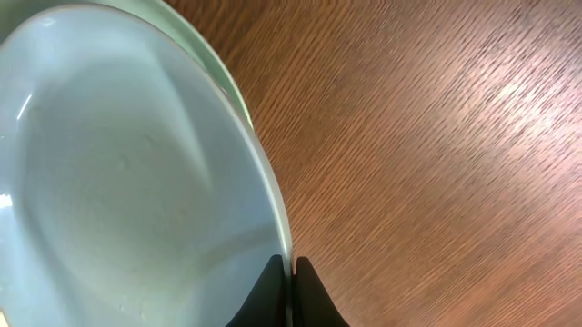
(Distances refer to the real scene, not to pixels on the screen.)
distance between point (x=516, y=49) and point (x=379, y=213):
0.112 meters
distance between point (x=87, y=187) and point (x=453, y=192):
0.191 meters
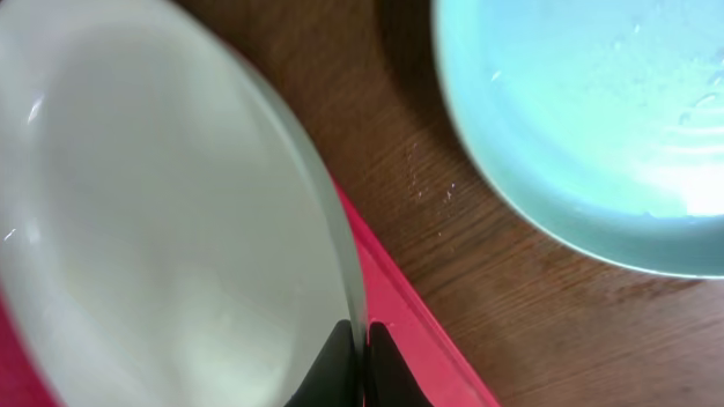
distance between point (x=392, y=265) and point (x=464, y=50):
0.105 meters
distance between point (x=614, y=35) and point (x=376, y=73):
0.088 meters
